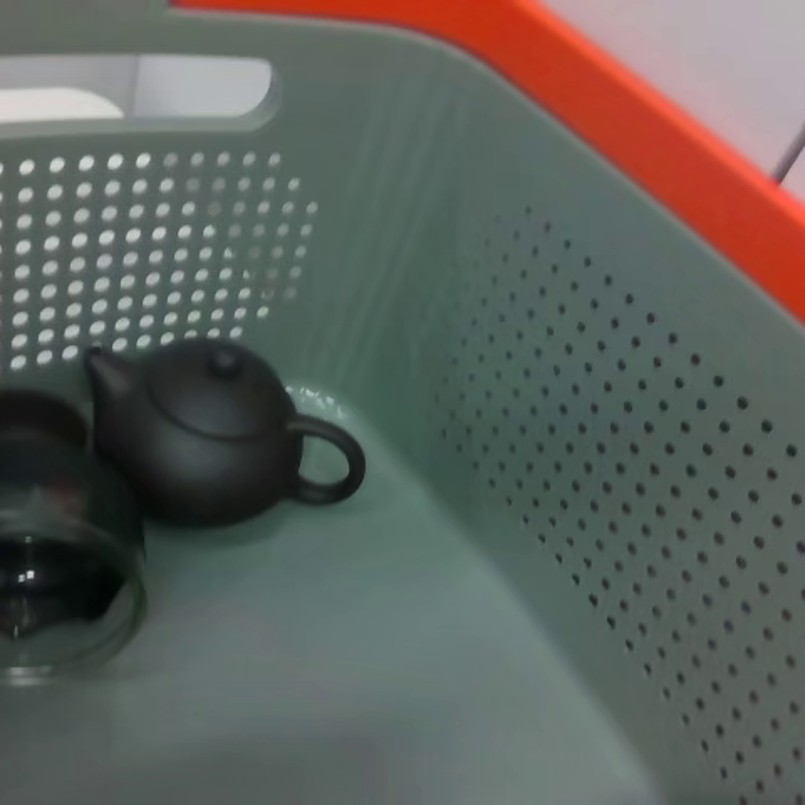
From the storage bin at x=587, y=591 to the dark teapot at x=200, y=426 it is 0.156m.
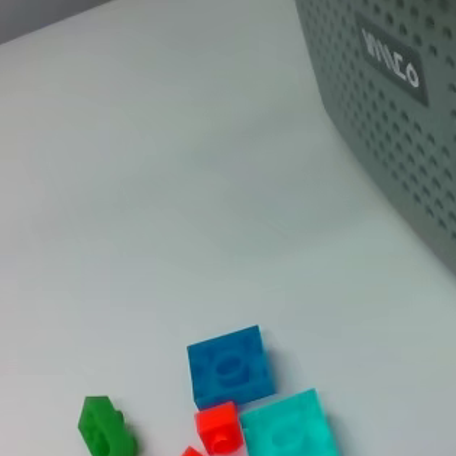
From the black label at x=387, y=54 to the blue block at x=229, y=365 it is 0.139m.
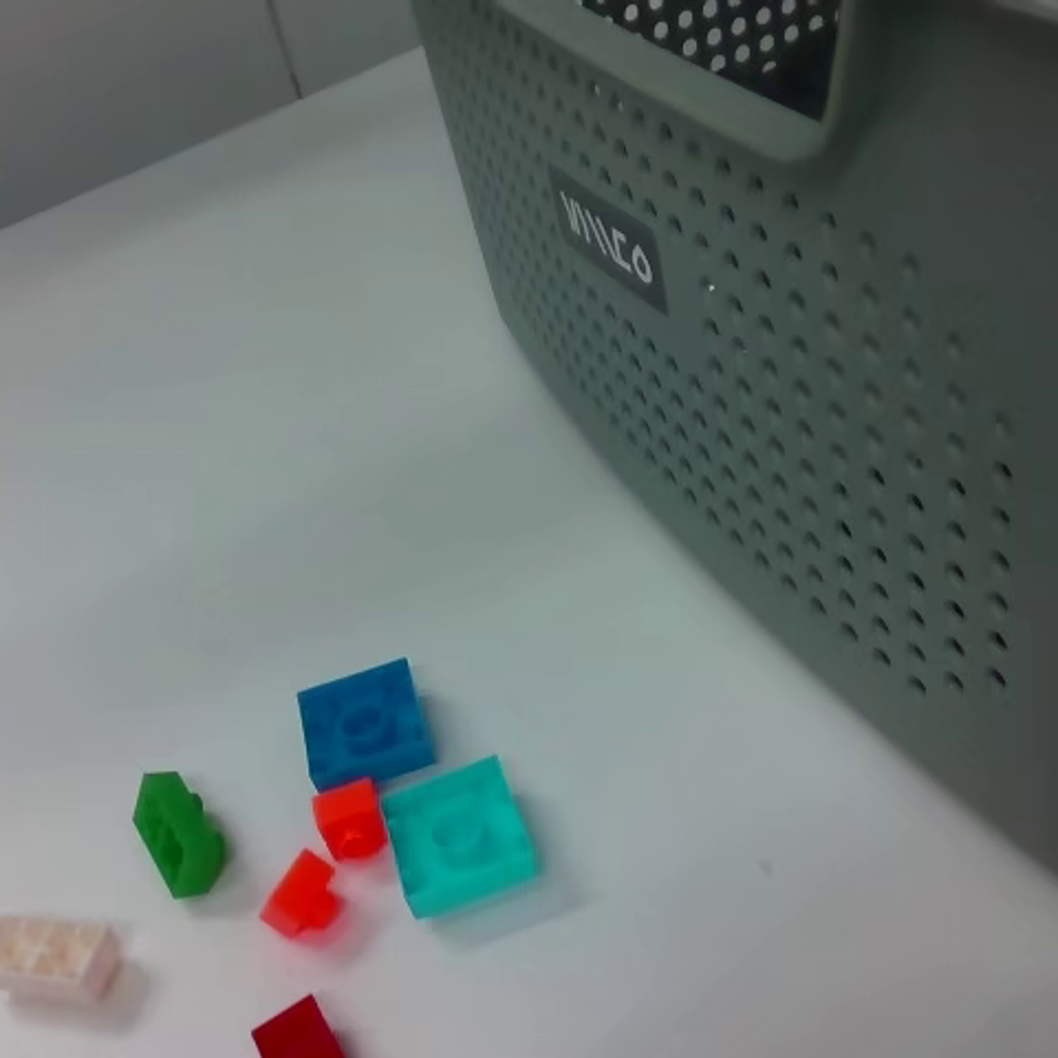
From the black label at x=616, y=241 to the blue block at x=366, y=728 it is 0.139m.
